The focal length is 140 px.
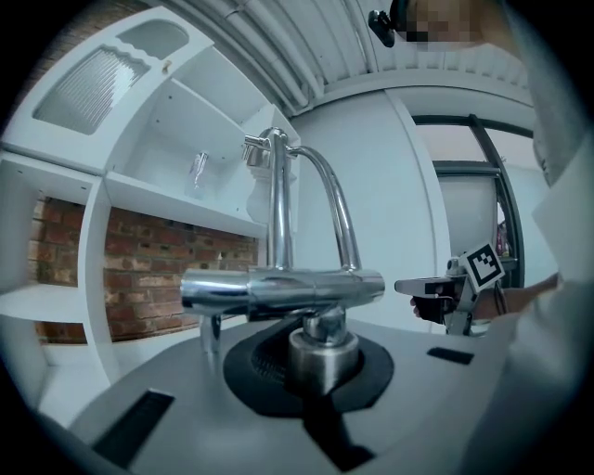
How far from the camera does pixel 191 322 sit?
1.540 ft

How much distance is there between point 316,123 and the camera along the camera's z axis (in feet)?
3.715

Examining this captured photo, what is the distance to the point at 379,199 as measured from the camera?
0.819 meters

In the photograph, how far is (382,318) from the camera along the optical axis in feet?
2.328

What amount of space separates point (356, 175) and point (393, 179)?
25.0 cm

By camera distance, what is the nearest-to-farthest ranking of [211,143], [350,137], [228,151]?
[211,143]
[228,151]
[350,137]

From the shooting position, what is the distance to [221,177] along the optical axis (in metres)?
0.566

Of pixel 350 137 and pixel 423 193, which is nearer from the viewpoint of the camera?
pixel 423 193

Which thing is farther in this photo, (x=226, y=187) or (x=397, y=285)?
(x=226, y=187)

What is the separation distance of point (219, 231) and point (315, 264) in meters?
0.640

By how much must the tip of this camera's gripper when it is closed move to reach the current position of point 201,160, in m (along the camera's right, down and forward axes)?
(-0.332, -0.315, 0.266)

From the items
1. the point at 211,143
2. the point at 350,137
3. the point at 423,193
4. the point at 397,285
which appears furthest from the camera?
the point at 350,137

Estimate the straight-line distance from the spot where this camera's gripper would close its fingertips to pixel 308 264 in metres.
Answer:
0.888

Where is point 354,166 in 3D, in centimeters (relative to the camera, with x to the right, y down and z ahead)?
(40.4, -53.6, 92.3)

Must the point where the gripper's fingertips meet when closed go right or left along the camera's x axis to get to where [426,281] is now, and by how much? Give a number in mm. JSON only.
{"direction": "right", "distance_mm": 210}

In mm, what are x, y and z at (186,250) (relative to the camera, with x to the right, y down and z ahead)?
(-475, 49, 494)

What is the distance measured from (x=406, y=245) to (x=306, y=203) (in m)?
0.741

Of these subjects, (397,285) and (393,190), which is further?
(393,190)

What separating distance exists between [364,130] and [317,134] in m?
0.416

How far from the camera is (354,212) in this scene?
88.7 centimetres

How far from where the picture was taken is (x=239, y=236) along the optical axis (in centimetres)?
75.9

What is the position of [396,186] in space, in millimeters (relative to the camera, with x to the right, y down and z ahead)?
(633, -341, 771)

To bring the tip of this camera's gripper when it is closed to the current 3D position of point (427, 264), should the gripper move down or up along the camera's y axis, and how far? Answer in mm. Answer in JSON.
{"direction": "down", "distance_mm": 95}

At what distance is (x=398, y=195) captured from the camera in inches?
29.99

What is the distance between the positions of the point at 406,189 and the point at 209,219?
1065 millimetres

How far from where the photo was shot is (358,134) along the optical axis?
0.929 meters

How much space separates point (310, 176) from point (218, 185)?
73.8 centimetres
